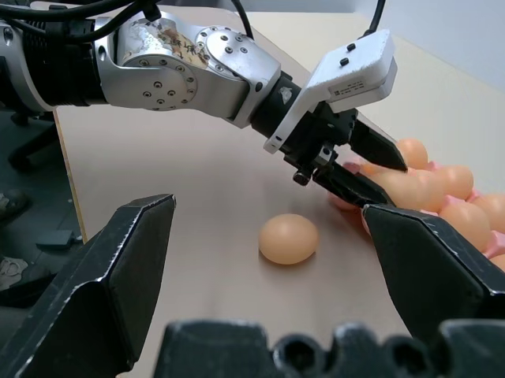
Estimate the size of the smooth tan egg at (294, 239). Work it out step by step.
Physical span ≈ 4.5 cm
Edge pixels: (259, 239), (318, 239)
Apparent span = 318 - 259 = 59 px
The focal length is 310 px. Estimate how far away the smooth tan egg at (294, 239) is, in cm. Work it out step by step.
Depth = focal length · physical span / apparent span = 310 · 4.5 / 59 = 23.6 cm
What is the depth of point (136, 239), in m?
0.067
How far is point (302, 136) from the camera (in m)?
0.241
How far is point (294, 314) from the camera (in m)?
0.223
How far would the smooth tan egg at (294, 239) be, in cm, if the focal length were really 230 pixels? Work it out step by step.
Depth = focal length · physical span / apparent span = 230 · 4.5 / 59 = 17.5 cm
